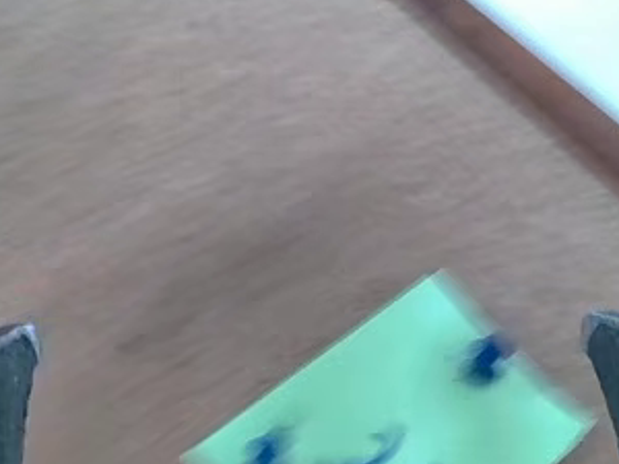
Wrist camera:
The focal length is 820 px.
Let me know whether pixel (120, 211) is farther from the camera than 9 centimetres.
yes
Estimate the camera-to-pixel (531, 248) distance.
21 centimetres or so.
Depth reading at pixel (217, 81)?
The camera is 23 centimetres from pixel (217, 81).
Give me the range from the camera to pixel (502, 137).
The depth is 23 centimetres.
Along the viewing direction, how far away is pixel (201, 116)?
22 centimetres or so.
